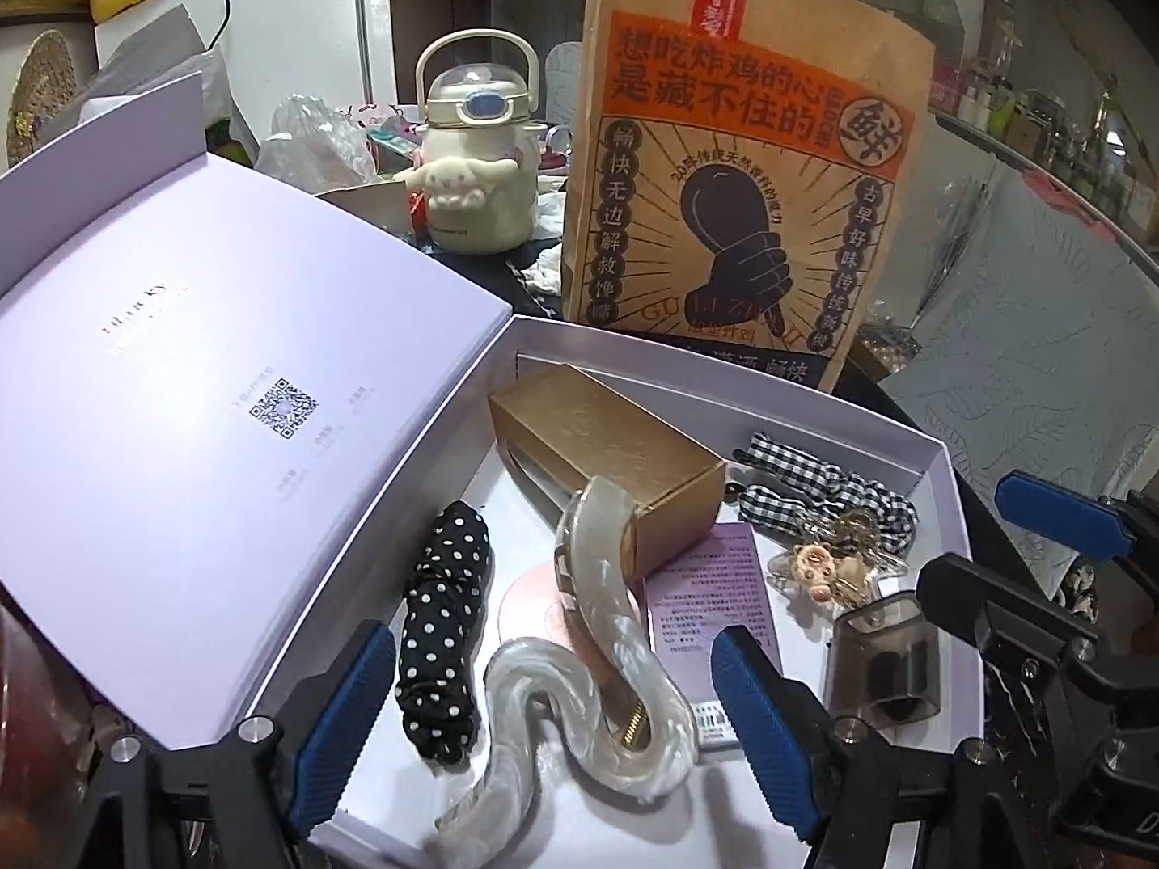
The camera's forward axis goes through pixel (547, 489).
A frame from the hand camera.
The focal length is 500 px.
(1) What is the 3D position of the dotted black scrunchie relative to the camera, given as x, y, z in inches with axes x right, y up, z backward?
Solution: [-1.4, -1.3, -6.7]
